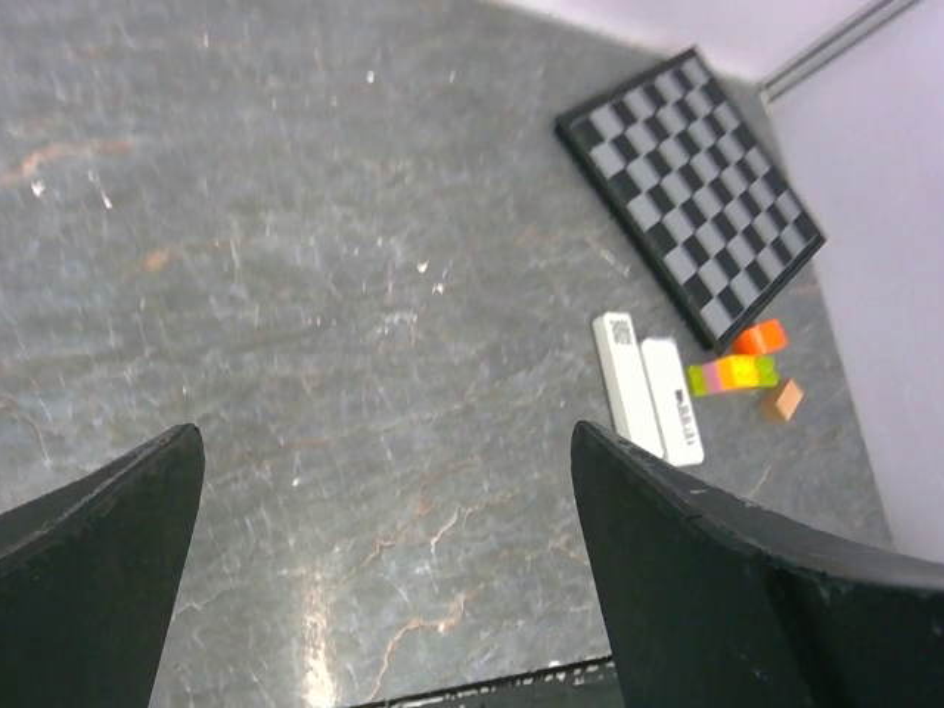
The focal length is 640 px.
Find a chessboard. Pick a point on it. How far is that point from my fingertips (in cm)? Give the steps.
Where the fingertips would meet: at (385, 436), depth ≈ 14.9 cm
Chessboard: at (689, 183), depth ≈ 75.0 cm
Forward = object depth - fingertip depth = 75.0 - 14.9 = 60.1 cm
Right of the fingertips ≈ 35.2 cm
Down from the fingertips ≈ -22.3 cm
Distance = √(forward² + right² + down²) = √(60.1² + 35.2² + (-22.3)²) = 73.1 cm
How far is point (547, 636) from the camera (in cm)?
53.1
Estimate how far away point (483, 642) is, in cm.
50.7
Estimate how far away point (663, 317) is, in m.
0.697
